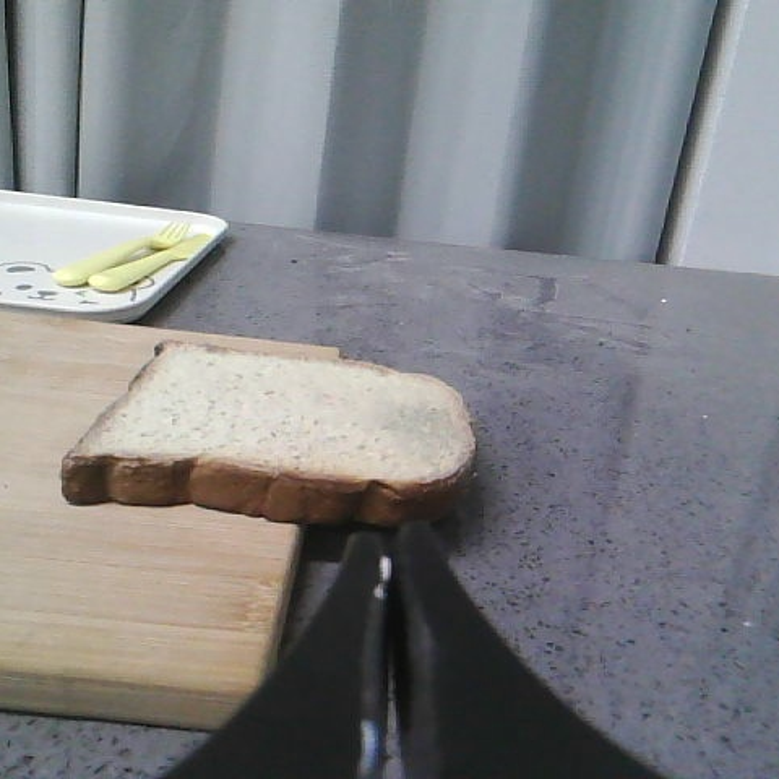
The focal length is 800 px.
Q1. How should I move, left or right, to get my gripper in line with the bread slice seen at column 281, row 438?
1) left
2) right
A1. 1

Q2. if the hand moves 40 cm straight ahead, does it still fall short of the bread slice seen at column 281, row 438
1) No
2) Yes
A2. 1

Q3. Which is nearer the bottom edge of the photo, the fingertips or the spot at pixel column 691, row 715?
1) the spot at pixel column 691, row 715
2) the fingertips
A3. 1

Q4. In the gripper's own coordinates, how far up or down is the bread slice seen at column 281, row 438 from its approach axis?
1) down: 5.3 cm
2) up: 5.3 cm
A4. 1

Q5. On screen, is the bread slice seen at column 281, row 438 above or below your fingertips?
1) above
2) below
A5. 1

